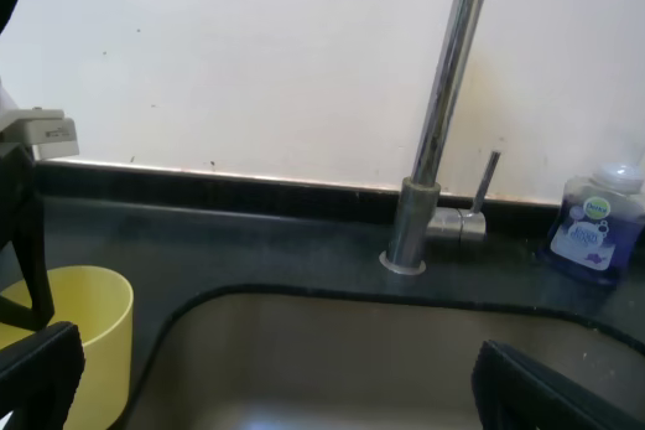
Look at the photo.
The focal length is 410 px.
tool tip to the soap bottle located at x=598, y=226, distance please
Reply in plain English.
44.8cm.
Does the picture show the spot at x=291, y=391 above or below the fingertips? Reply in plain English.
The spot at x=291, y=391 appears below the fingertips in the picture.
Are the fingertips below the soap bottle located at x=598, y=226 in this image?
Yes.
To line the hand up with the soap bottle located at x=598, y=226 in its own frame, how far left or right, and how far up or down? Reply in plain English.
You'd move 31.9cm right and 13.3cm down.
